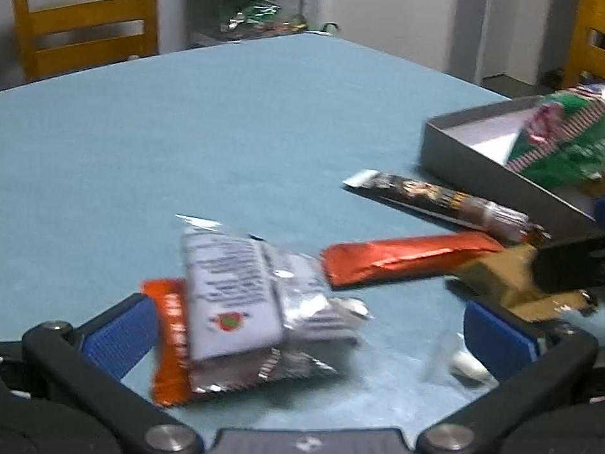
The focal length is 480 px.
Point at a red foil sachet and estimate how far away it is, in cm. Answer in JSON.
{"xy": [374, 261], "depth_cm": 26.9}
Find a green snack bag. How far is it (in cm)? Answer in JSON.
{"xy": [569, 141], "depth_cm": 30.1}
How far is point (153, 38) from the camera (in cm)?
133.0
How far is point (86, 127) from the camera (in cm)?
43.4
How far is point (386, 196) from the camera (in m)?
0.34
